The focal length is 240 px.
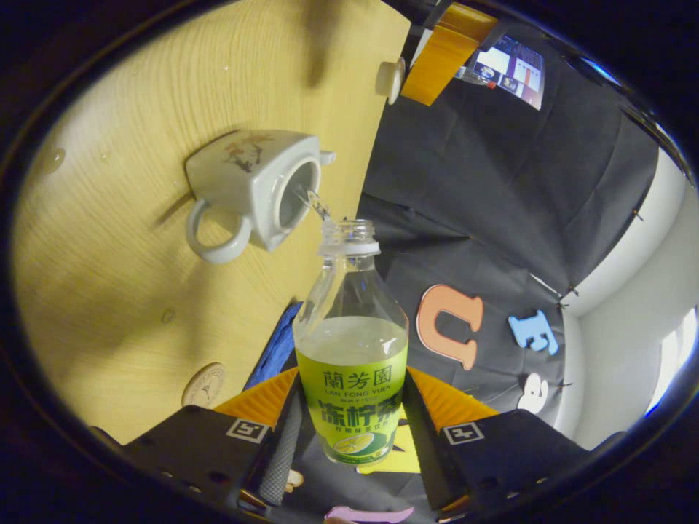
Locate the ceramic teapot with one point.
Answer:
(255, 191)

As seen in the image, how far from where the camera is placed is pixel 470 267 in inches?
29.38

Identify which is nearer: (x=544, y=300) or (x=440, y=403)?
(x=440, y=403)

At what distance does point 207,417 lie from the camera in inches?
2.44

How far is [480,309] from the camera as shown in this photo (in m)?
0.69

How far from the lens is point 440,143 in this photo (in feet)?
2.43

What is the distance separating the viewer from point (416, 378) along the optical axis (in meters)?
0.12

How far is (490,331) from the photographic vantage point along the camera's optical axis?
0.66 meters

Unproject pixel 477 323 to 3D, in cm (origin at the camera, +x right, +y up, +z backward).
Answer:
(41.4, -21.6, -67.3)

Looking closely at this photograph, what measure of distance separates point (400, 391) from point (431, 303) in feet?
2.08

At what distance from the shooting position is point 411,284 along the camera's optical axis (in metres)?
0.73

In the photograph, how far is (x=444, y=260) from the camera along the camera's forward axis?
29.79 inches

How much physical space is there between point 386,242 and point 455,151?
485mm

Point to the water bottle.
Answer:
(352,348)

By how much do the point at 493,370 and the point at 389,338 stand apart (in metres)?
0.76

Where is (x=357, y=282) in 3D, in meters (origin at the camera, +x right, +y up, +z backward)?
(0.004, -0.011, -0.114)

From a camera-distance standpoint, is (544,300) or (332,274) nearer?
(332,274)

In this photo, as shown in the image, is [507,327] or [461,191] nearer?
[507,327]

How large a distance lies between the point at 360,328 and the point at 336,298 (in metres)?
0.02
